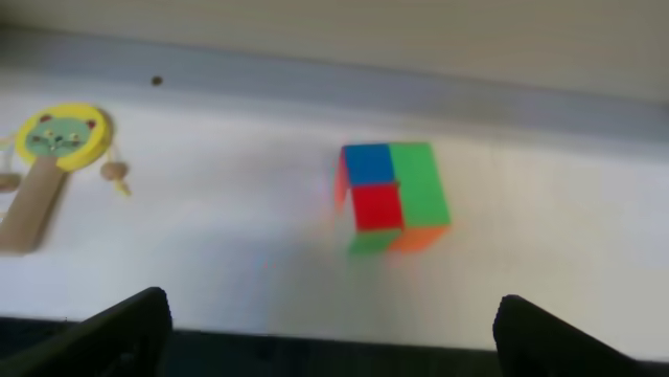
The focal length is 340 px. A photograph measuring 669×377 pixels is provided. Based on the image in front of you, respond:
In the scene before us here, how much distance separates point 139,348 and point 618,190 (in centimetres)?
32.2

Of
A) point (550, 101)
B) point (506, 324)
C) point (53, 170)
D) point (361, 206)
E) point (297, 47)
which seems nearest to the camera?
point (506, 324)

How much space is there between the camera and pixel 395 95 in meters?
0.274

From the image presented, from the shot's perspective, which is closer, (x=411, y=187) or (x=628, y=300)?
(x=411, y=187)

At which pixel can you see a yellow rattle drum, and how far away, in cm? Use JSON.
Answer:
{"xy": [47, 157], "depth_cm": 21.0}

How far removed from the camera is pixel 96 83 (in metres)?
0.250

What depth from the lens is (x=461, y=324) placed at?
0.203 m

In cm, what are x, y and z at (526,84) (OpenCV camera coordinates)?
(16.4, -9.1, 28.9)

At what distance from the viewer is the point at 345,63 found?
278 mm

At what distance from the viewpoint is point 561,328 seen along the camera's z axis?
74mm

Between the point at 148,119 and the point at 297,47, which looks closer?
the point at 148,119

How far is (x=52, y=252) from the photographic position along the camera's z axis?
19.6cm

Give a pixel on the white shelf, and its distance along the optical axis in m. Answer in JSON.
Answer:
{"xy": [240, 261], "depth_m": 0.206}

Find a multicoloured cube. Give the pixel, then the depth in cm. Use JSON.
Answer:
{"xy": [392, 197], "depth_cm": 17.9}

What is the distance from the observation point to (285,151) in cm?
24.3

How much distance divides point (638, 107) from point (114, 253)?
423 mm

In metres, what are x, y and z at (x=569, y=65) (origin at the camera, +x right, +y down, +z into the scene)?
(0.187, -0.100, 0.269)

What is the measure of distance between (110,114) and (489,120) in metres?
0.286

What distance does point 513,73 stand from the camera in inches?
10.97

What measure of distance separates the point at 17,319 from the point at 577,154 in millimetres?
384
